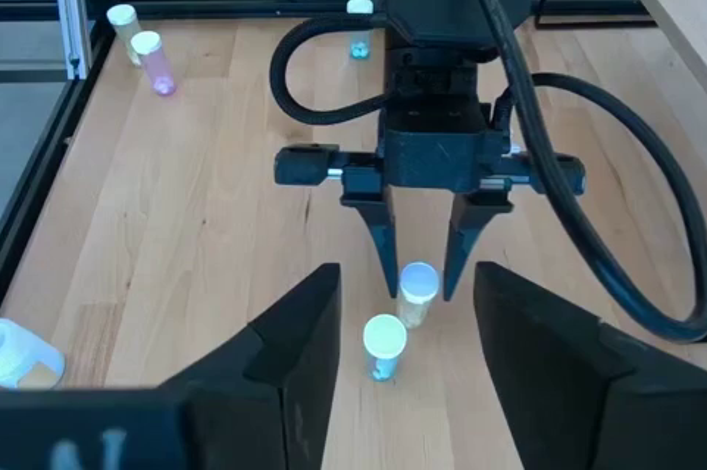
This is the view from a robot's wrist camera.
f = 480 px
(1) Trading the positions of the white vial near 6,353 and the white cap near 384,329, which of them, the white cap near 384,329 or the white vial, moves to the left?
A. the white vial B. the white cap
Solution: B. the white cap
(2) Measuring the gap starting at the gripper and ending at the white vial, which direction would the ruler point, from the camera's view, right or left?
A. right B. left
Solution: B. left
